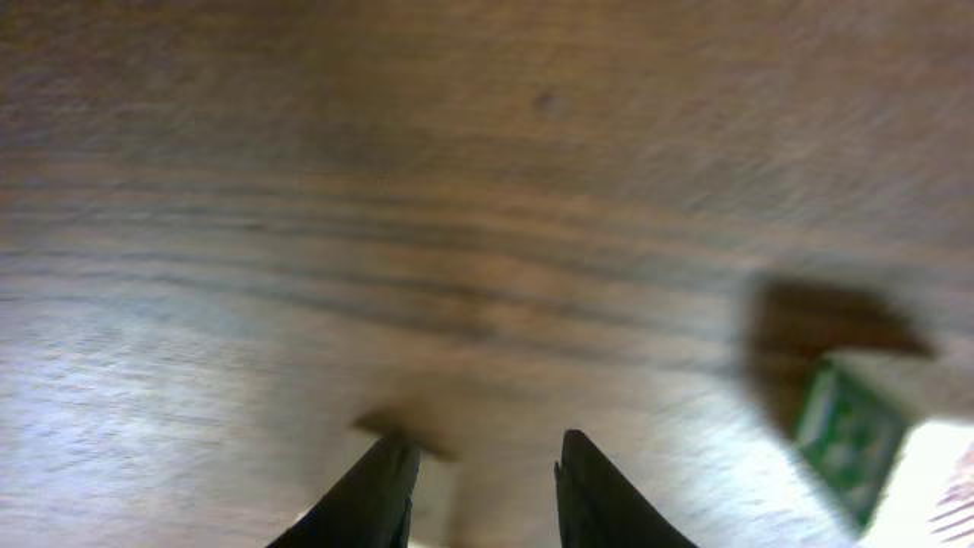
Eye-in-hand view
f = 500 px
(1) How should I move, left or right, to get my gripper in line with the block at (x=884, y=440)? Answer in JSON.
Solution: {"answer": "right"}
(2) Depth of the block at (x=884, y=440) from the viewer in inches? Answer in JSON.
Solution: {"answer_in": 4.0}
